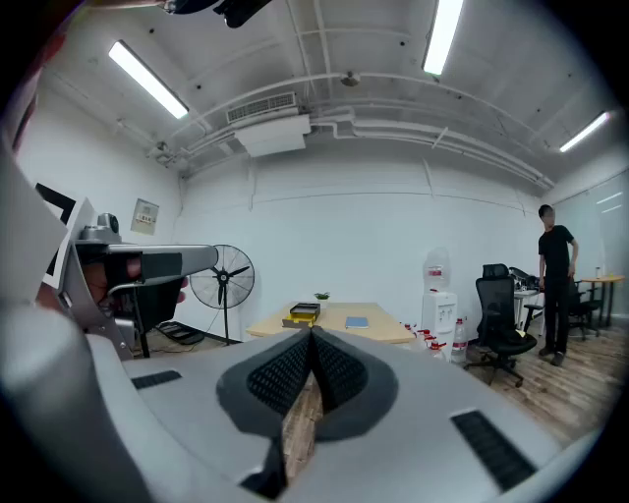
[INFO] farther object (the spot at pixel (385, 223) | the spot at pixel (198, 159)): spot at pixel (198, 159)
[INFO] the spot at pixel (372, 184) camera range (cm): 178
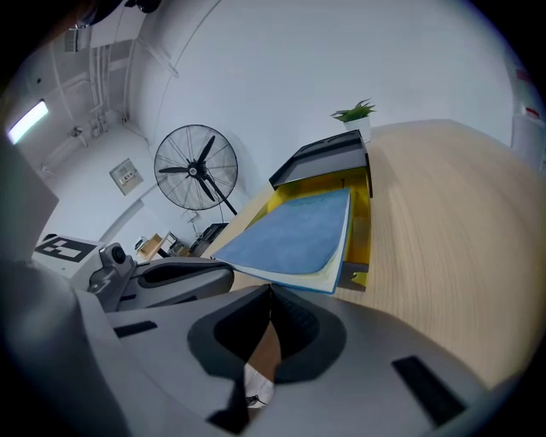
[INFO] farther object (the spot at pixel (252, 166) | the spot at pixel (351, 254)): spot at pixel (252, 166)
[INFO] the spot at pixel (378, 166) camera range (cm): 25
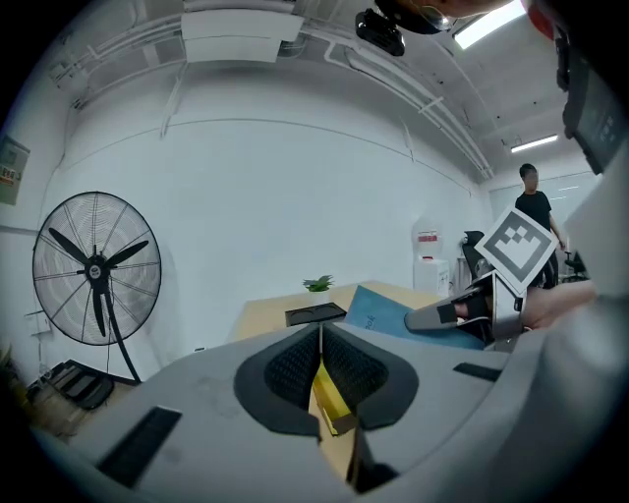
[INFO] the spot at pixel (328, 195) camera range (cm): 109
